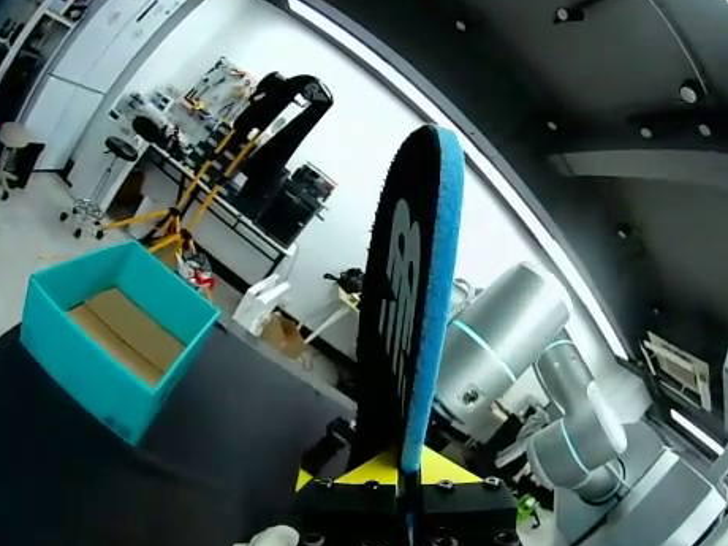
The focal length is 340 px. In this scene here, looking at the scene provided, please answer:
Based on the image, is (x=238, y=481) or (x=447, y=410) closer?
(x=447, y=410)

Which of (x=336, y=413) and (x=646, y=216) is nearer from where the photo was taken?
(x=336, y=413)

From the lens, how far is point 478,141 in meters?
2.765

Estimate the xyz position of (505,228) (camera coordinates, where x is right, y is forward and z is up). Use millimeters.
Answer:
(1525, 3412, 519)

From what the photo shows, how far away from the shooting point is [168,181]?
2.898 metres

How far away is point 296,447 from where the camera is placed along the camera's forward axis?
721mm

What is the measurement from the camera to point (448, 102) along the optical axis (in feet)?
8.740

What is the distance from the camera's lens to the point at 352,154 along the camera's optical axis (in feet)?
10.018

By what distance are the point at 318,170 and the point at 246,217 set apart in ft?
2.443

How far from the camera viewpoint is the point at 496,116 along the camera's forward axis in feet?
8.917

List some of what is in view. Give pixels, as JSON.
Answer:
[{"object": "insole", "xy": [412, 296]}]

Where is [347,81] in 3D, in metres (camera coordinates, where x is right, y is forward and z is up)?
(-0.225, 2.931, 1.903)

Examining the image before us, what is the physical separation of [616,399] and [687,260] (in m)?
2.741

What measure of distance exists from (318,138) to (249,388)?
2.700 meters

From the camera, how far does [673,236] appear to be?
84.79 inches

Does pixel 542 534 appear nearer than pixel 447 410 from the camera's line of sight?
No

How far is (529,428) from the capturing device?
90.75 inches

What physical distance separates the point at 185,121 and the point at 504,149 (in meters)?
3.088
